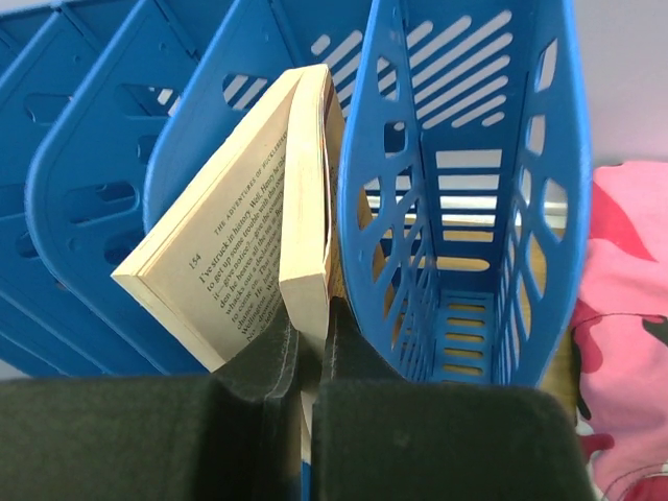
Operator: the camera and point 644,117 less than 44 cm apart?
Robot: Yes.
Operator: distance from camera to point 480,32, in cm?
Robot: Roughly 16.3 cm.
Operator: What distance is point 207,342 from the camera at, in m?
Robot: Roughly 0.111 m.
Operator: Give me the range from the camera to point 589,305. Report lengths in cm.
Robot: Roughly 31.1 cm.
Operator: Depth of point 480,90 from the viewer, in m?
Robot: Roughly 0.185 m.
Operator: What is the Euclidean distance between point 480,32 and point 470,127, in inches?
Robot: Roughly 1.9 in.
